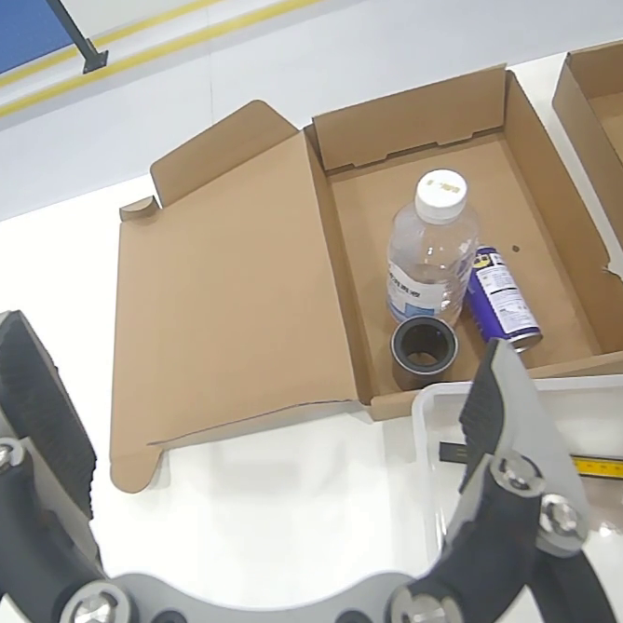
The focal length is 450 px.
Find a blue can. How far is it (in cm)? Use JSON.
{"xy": [502, 295], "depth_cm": 37.5}
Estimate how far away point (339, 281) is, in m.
0.418
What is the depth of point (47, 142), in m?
2.150
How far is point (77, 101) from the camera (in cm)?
222.4
